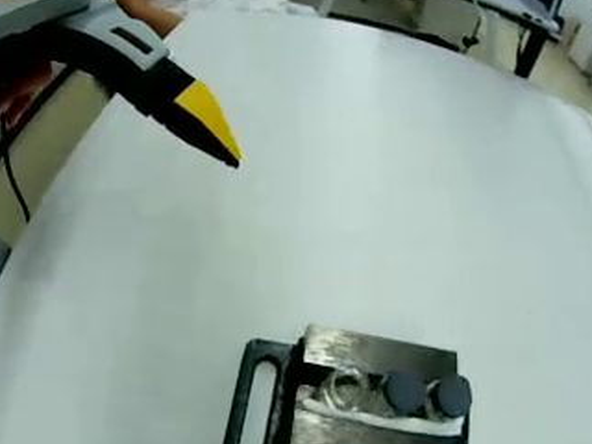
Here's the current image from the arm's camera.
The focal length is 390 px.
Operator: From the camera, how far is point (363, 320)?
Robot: Its depth is about 0.232 m.
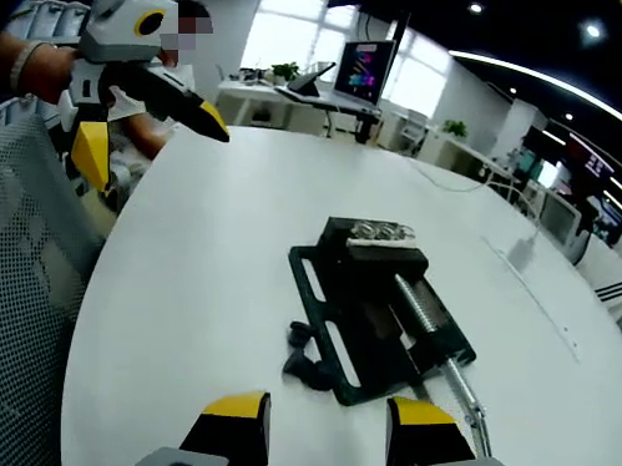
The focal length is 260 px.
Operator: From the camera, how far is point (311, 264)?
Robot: Its depth is about 0.243 m.
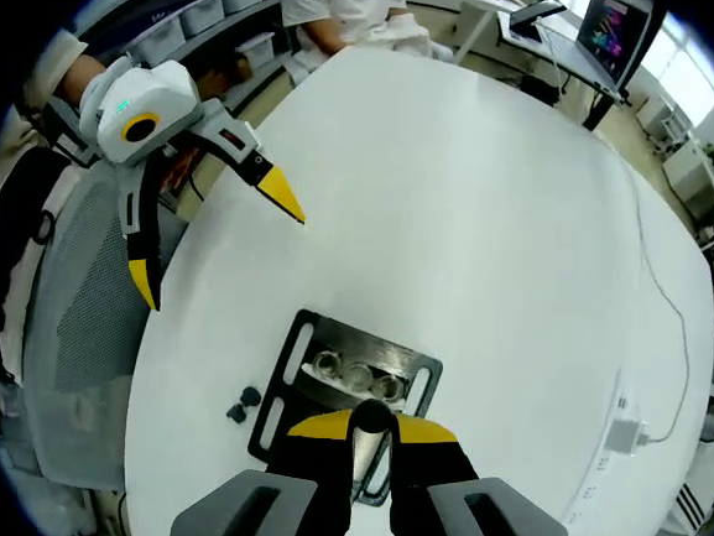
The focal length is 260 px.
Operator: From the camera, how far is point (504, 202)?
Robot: Its depth is about 0.262 m.
